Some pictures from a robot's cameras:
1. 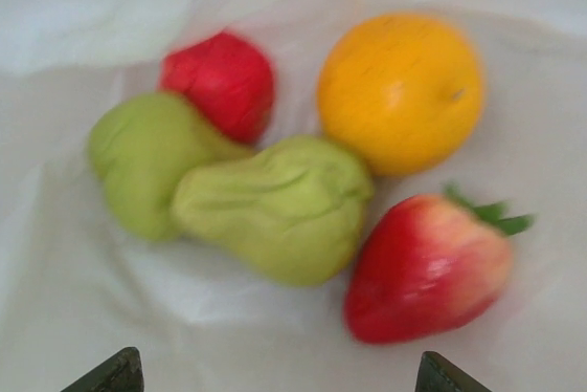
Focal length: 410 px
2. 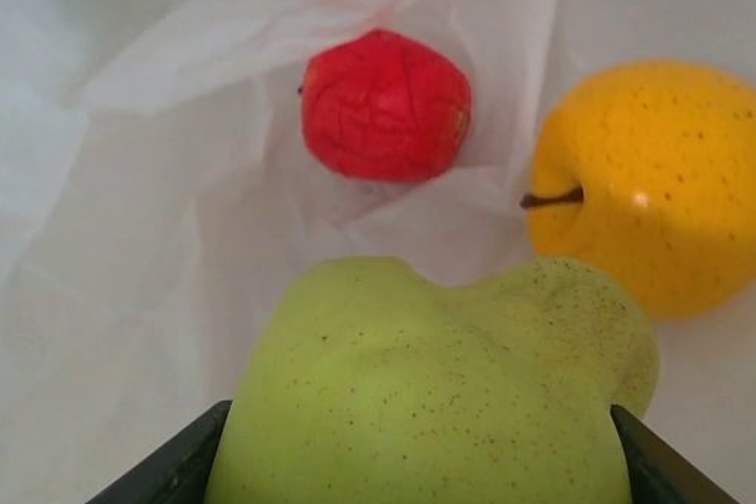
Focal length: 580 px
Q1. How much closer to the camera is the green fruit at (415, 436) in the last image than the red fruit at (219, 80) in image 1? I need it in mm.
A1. 127 mm

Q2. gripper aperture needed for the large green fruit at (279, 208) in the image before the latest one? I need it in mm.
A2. 70 mm

